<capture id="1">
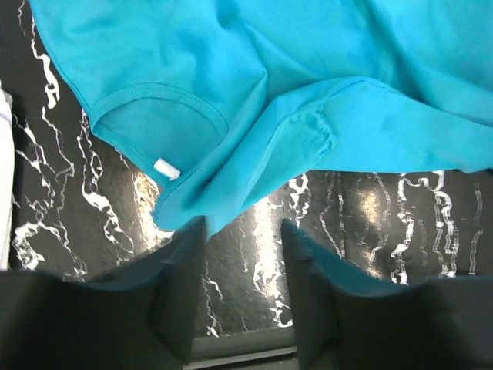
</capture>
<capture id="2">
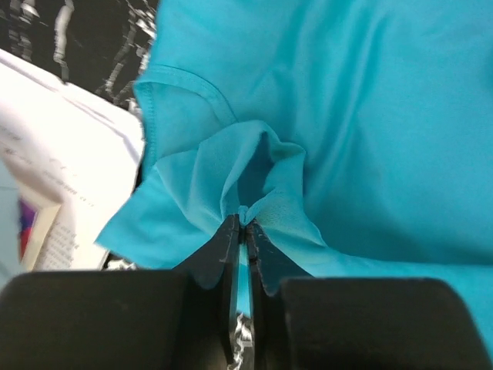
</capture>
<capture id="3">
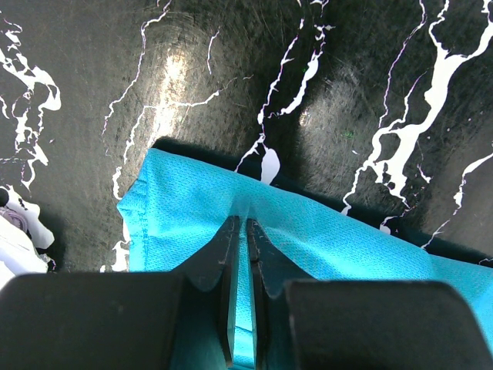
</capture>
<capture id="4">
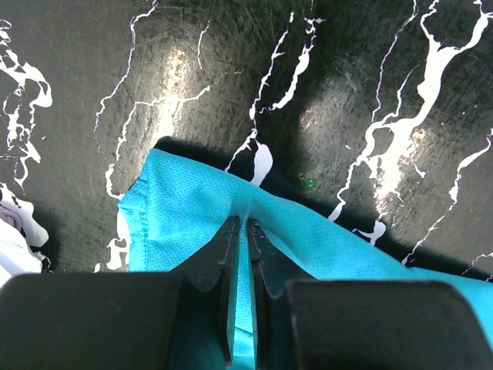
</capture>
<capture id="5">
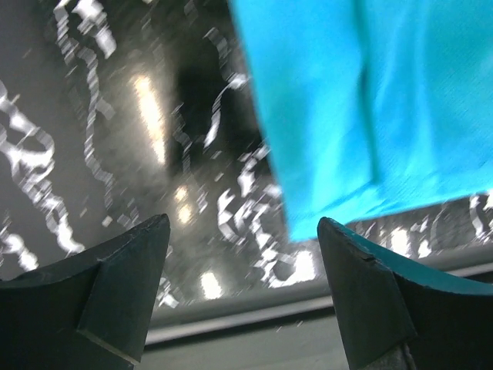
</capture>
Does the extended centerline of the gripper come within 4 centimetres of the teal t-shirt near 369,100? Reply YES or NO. NO
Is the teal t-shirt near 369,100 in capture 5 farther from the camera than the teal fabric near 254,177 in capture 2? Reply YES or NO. NO
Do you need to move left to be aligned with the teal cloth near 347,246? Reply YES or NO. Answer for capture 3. NO
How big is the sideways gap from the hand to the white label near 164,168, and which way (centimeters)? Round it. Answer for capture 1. left 9 centimetres
